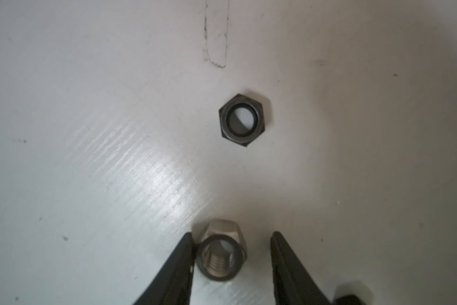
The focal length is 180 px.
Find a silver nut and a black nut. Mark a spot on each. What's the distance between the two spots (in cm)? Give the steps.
Silver nut: at (222, 253), depth ~ 9.5 cm
Black nut: at (239, 101), depth ~ 8.2 cm
Offset in the image plane ~ 7.3 cm
Depth offset = 9.5 - 8.2 = 1.3 cm
Distance = sqrt(offset in the image plane**2 + depth offset**2) = sqrt(7.3**2 + 1.3**2) = 7.4 cm
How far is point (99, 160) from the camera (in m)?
0.093
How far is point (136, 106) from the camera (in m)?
0.092
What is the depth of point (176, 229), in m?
0.097
